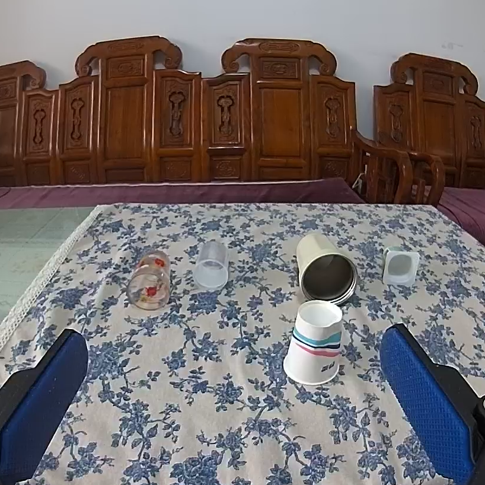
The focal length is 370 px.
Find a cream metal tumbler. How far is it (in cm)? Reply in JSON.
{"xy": [325, 270], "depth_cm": 57.6}
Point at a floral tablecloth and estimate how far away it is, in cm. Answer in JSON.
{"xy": [236, 447], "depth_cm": 32.8}
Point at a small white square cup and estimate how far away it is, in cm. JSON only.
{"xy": [400, 267], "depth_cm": 61.2}
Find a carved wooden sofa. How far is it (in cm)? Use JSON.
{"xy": [176, 133], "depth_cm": 160.7}
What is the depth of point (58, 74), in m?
1.585
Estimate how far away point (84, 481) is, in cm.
27.2
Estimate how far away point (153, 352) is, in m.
0.464
